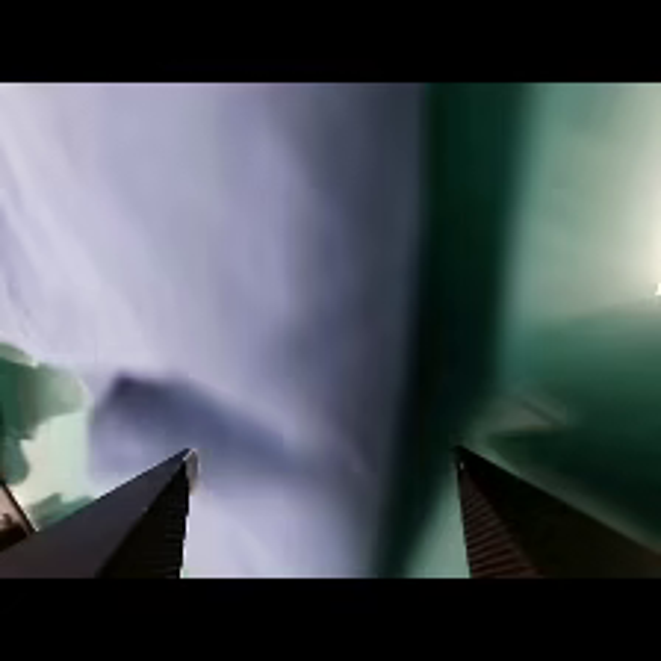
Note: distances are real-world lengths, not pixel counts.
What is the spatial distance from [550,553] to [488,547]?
0.03 metres

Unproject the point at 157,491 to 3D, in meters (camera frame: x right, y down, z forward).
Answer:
(-0.026, 0.025, 0.139)

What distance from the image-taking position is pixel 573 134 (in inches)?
4.49

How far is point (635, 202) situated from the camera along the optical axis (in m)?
0.11

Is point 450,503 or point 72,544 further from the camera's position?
point 450,503

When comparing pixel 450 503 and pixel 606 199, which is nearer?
pixel 606 199

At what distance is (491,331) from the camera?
0.455 feet

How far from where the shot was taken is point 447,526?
16.7 cm

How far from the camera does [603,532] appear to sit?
0.404 ft

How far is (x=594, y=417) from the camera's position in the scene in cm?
12.7

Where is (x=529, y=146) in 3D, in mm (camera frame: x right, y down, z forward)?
(43, -39, 120)

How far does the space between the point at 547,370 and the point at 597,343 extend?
0.01 meters

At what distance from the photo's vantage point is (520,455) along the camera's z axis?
143 mm

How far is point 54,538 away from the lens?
0.12 m

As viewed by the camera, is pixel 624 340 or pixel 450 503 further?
pixel 450 503

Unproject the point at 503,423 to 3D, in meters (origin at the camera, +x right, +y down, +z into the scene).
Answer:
(0.046, 0.012, 0.143)

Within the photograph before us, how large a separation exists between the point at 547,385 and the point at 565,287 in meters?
0.02

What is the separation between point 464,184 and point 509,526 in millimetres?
70

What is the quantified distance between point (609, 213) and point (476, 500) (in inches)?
2.58

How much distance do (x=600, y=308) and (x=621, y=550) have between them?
0.04 meters

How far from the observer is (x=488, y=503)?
14.3 centimetres
